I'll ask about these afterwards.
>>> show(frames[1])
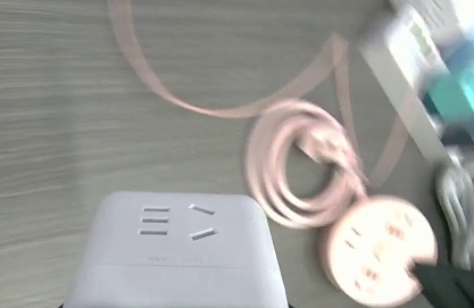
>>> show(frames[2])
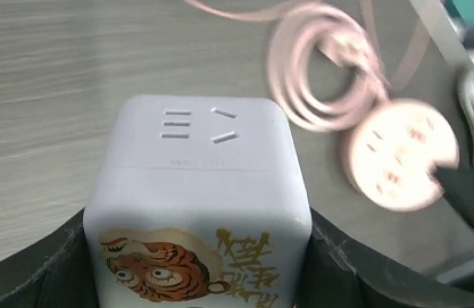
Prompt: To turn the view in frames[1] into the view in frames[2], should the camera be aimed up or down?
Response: Down

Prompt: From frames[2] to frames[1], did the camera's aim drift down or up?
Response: Up

